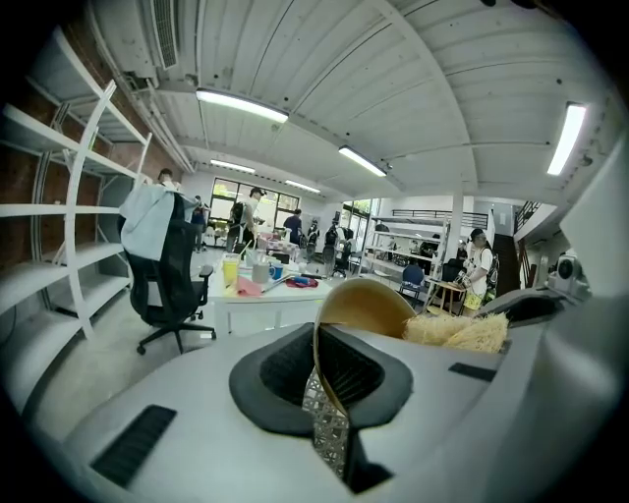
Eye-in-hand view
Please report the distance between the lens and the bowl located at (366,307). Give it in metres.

Roughly 0.14 m

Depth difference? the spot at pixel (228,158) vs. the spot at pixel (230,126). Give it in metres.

Roughly 1.23 m

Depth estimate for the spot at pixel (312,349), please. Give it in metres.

Roughly 0.09 m

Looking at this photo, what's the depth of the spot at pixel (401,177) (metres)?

Roughly 3.14 m

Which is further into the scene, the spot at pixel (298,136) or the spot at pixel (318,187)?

The spot at pixel (318,187)

